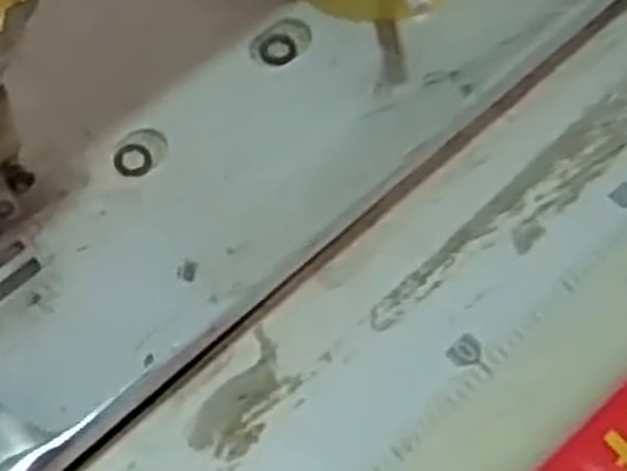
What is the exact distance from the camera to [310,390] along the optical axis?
0.412m

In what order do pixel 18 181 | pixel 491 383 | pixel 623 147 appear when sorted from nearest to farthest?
pixel 18 181, pixel 491 383, pixel 623 147

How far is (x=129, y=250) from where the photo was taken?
37.5 centimetres

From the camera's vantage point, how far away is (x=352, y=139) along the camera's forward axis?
1.329 feet

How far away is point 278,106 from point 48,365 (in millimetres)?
135

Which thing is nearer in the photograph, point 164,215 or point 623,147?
point 164,215

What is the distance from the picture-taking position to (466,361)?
424mm

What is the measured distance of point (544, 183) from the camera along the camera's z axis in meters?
0.467

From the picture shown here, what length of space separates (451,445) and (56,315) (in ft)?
0.515

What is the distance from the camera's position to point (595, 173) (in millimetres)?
469

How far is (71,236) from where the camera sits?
375 mm

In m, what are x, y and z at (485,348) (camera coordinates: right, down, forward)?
(0.067, 0.045, 0.426)

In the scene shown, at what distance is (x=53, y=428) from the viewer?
0.345 m

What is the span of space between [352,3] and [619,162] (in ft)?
0.451

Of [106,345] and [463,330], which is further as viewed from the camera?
[463,330]

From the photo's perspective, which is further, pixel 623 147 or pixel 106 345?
pixel 623 147

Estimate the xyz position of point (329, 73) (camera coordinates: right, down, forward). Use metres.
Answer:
(0.005, -0.063, 0.419)

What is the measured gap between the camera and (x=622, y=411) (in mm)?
414

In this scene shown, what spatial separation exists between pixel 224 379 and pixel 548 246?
147 millimetres

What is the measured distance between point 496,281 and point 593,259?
0.138 feet

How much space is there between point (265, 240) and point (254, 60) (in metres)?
0.081

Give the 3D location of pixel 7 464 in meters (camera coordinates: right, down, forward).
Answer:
(-0.103, 0.077, 0.341)

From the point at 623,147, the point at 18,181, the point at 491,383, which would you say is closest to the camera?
the point at 18,181
